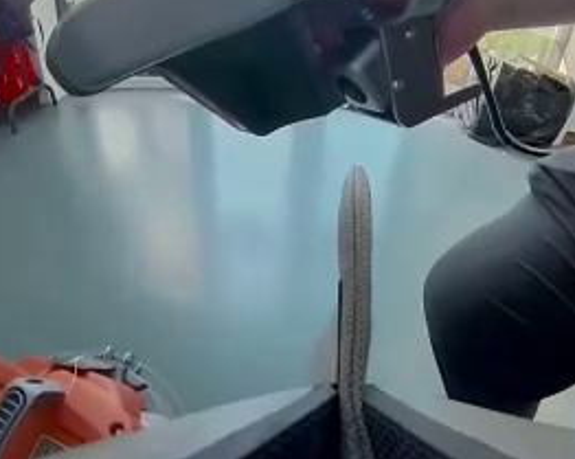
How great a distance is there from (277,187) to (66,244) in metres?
0.78

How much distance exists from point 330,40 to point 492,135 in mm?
2057

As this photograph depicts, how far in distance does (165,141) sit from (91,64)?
1.60m

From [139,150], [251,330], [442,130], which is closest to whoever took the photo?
[251,330]

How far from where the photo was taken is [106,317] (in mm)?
839

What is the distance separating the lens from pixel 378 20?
0.12m

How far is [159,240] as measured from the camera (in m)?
1.06

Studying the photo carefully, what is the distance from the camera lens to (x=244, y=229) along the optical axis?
3.681 ft

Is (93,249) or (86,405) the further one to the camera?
(93,249)

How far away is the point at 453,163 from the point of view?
154.7 cm

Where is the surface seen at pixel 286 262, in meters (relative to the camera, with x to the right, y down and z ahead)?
(-0.005, 0.101, 1.017)

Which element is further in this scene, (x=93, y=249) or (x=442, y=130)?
(x=442, y=130)

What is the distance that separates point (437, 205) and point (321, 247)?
0.57 metres

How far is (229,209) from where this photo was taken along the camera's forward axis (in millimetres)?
1193

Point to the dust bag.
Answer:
[356, 310]

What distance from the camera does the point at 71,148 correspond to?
4.905 ft

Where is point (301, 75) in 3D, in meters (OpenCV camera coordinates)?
(0.006, -0.078, 0.159)

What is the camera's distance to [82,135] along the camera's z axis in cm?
160.3
